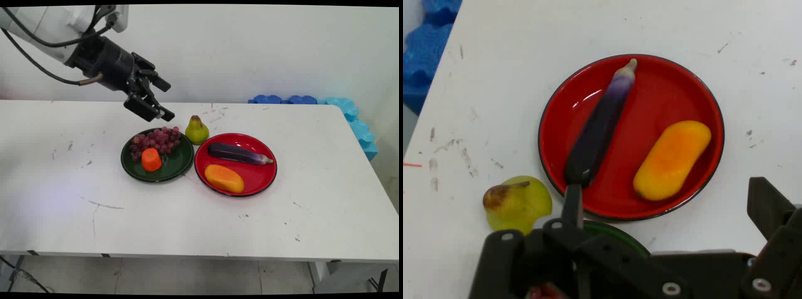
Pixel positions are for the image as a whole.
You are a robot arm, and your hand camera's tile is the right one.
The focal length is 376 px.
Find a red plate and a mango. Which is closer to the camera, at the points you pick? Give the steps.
Red plate: at (553, 118), depth ≈ 49.5 cm
Mango: at (671, 158), depth ≈ 44.2 cm
Compare the depths: 44.2 < 49.5
Closer: mango
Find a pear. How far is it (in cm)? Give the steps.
Pixel: (518, 202)
Edge pixels: (487, 220), (548, 192)
Size in pixels = sqrt((548 - 487)^2 + (220 - 192)^2) = 67 px
Actual size ≈ 7.6 cm
Depth = focal length * actual size / size in pixels = 376 * 7.6 / 67 = 42.7 cm
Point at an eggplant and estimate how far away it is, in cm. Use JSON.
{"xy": [599, 128], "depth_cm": 48.4}
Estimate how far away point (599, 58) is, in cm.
57.3
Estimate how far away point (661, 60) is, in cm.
51.7
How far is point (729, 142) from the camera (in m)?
0.489
